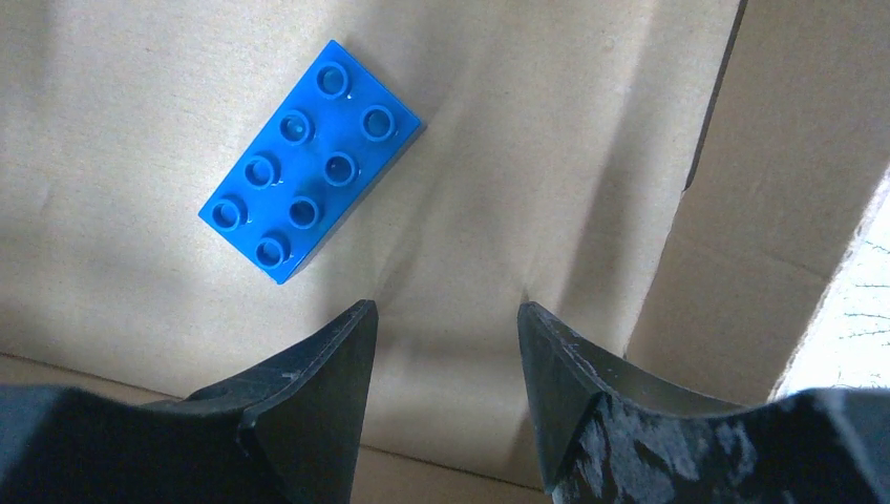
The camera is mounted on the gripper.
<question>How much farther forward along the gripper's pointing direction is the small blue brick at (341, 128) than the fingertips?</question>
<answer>Estimated 1 in.</answer>
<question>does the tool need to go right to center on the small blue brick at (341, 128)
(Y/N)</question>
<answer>N</answer>
